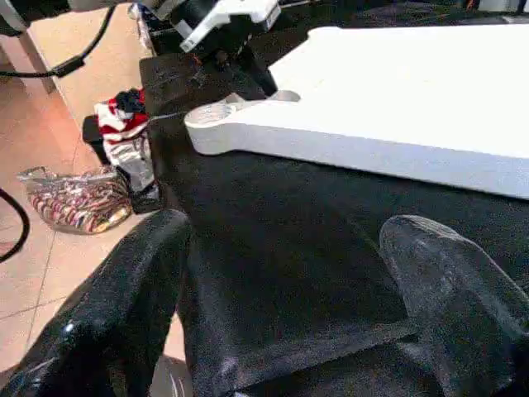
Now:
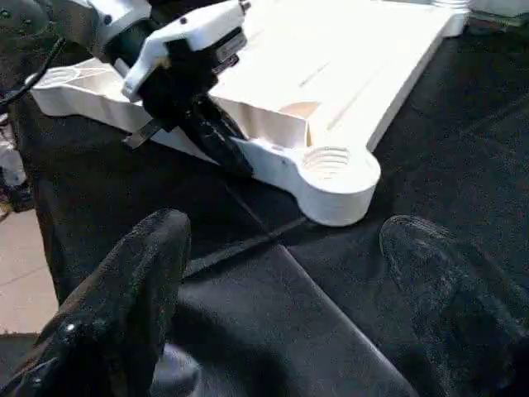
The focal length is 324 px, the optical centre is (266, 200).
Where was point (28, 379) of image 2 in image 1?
on the gripper
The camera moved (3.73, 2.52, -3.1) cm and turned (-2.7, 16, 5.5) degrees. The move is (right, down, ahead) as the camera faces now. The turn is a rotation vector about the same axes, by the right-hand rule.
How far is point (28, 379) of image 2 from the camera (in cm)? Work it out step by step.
Match in image 1: it moves with the camera, so can't triangulate
Estimated depth ~ 5.3 cm
